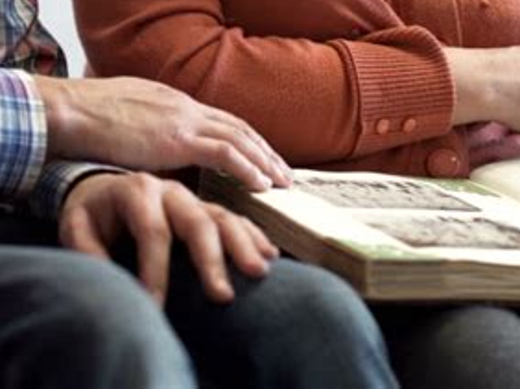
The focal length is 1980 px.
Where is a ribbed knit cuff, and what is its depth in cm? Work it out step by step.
Position in the image: (399, 87)
Edge pixels: (391, 30), (406, 142)
Apparent span = √((406 - 391)² + (142 - 30)²) = 113 px
Physical span ≈ 8.6 cm
Distance from the camera = focal length × physical span / apparent span = 1980 × 8.6 / 113 = 150.7 cm
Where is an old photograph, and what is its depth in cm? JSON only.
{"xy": [454, 233], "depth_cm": 129.2}
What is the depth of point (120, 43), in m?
1.508
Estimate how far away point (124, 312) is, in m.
1.070
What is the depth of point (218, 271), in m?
1.199
